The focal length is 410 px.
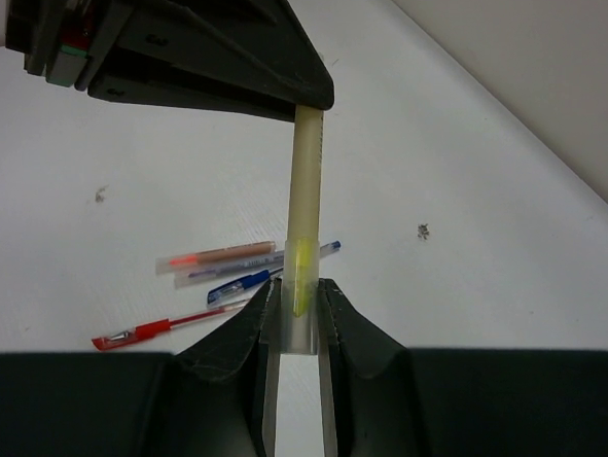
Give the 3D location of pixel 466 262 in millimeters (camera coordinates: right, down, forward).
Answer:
(179, 38, 447)

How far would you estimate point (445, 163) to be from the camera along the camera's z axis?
522 millimetres

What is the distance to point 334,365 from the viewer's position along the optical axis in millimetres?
72

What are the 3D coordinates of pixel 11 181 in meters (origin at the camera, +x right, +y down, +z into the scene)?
(-0.306, -0.049, 0.415)

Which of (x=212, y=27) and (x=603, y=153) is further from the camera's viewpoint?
(x=603, y=153)

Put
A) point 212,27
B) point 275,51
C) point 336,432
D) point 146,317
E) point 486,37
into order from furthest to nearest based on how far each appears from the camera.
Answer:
point 486,37, point 146,317, point 275,51, point 212,27, point 336,432

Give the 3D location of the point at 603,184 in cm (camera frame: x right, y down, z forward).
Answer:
(38.9, -5.7, 52.7)

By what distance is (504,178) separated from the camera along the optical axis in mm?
524

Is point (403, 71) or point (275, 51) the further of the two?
point (403, 71)

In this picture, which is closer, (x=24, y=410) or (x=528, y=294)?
(x=24, y=410)

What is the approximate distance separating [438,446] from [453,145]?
1.836ft

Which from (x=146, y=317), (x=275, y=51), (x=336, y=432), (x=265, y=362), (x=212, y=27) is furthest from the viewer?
(x=146, y=317)

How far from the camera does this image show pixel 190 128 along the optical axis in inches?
19.25

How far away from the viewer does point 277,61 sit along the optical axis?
0.135 m

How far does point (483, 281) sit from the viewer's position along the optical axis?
438mm

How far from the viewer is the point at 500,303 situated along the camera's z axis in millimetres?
427

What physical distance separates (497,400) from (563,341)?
0.469 m

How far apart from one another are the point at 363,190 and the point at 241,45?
1.202 feet

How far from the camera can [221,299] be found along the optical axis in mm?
382

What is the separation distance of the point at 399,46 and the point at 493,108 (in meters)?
0.174

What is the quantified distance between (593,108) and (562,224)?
15.0 centimetres

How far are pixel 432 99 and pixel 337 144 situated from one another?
7.09 inches

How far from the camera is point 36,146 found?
443 mm
